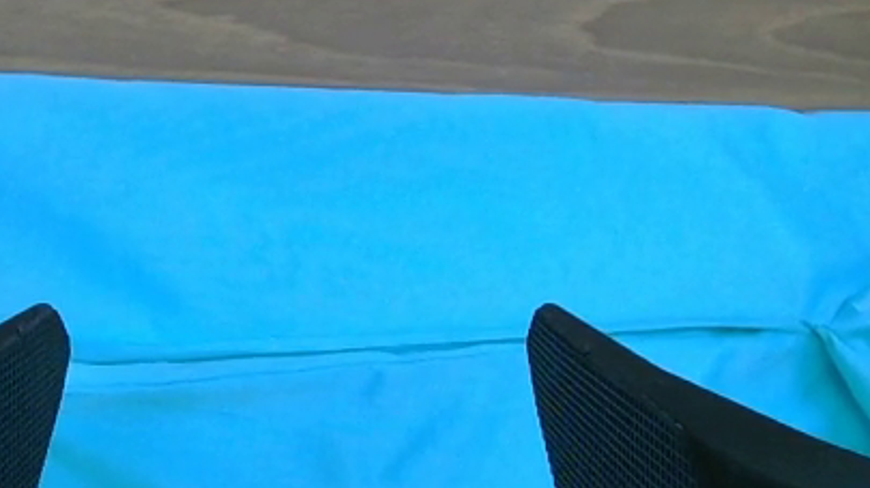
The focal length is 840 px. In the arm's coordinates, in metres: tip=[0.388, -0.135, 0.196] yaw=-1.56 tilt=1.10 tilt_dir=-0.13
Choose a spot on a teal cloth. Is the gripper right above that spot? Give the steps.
Teal cloth: pixel (295, 278)
Going straight down, the gripper lands at: (189, 362)
Offset right in the image ≈ 0.039 m
Offset up in the image ≈ 0.033 m
Image right, in the arm's axes = (cos(yaw), sin(yaw)) = (cos(-1.56), sin(-1.56)) = (0.011, -1.000)
Image up, in the arm's axes = (-sin(yaw), cos(yaw)) = (1.000, 0.011)
Move = offset right × image right + offset up × image up = 0.039 × (0.011, -1.000) + 0.033 × (1.000, 0.011) = (0.033, -0.039) m
Goal = tip + move = (0.388, -0.135) + (0.033, -0.039) = (0.421, -0.174) m
Distance to move = √(0.033² + (-0.039)²) = 0.051 m
Lined up (within 0.02 m)? 0.051 ≥ 0.02, so no
